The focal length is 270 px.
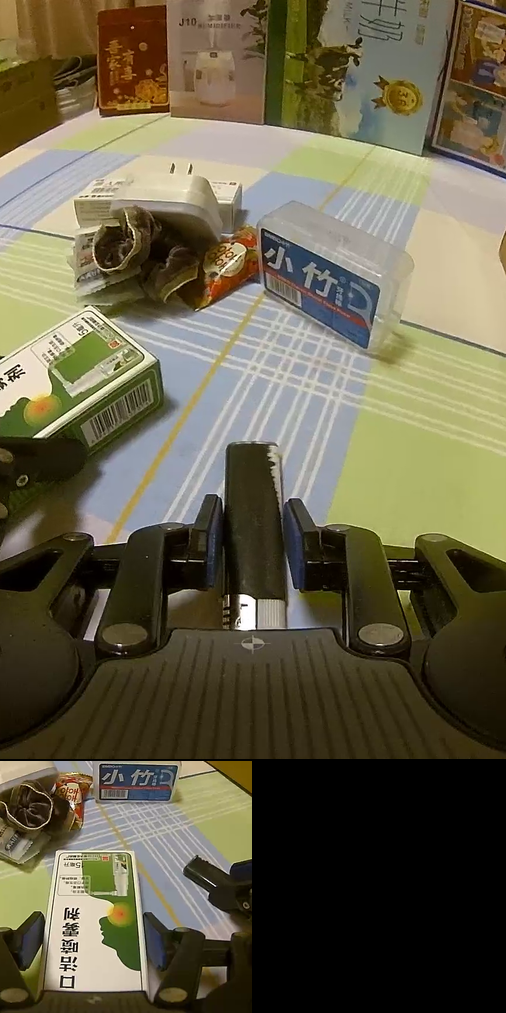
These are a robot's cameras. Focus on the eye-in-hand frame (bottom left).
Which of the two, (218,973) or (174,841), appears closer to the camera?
(218,973)

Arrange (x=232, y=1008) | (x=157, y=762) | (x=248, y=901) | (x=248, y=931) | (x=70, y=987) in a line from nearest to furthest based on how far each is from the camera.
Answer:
(x=232, y=1008) → (x=70, y=987) → (x=248, y=901) → (x=248, y=931) → (x=157, y=762)

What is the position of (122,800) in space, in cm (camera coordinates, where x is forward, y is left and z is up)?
(26.8, 0.3, 8.7)

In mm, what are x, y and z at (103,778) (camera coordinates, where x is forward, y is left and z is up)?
(240, 20, 101)

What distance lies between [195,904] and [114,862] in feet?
0.243

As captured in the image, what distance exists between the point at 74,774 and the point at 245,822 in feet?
0.620

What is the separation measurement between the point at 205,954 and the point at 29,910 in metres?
0.136

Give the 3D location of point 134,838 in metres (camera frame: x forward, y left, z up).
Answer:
(0.240, -0.008, 0.043)

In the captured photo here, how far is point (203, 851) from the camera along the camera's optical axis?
0.774ft

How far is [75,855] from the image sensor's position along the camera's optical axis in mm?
172

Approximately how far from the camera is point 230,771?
1.008 feet

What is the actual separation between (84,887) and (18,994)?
99 millimetres

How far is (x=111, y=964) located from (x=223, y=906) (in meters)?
0.100

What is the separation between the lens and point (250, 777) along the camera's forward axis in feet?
0.930

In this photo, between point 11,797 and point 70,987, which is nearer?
point 70,987

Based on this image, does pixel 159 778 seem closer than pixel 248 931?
No

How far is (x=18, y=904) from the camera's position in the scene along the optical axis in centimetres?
19.1

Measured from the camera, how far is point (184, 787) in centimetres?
29.5

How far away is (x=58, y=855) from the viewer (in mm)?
170

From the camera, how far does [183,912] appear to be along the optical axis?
19.8 cm

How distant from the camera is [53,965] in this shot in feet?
0.424

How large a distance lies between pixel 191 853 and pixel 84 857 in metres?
0.106

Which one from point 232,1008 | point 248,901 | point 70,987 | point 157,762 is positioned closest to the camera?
point 232,1008
